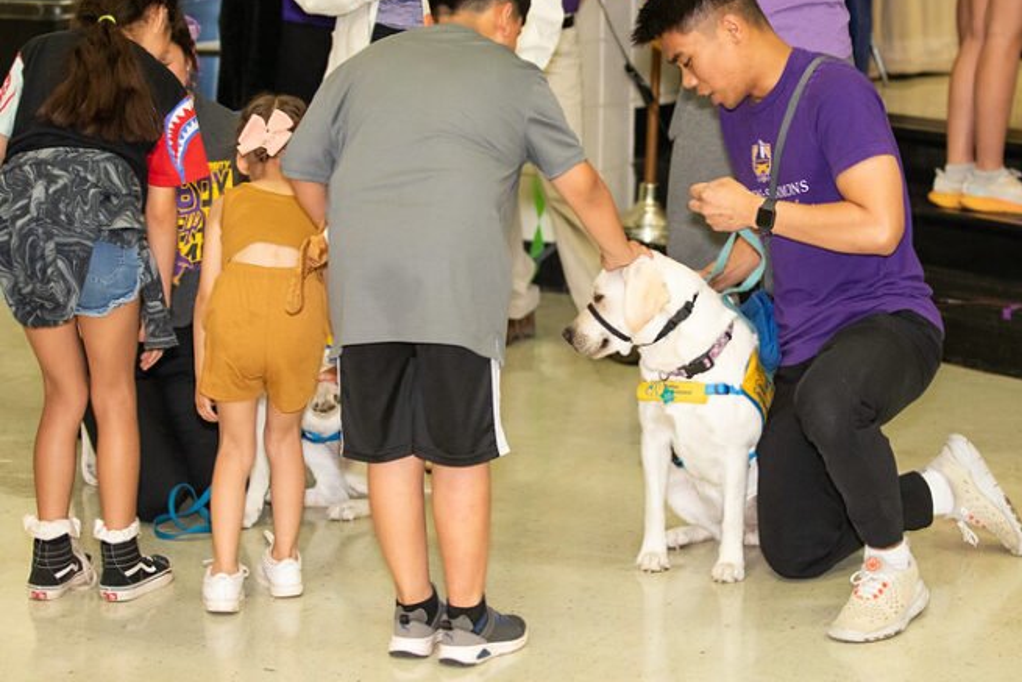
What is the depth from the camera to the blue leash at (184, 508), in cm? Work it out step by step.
Edge pixels: (152, 523), (210, 523)
Physical size across the view ~ 13.5 cm
Apparent size = 210 - 152 = 58 px
Focal length ~ 2790 px
Distance from the camera = focal length * physical size / apparent size = 2790 * 13.5 / 58 = 649.4 cm
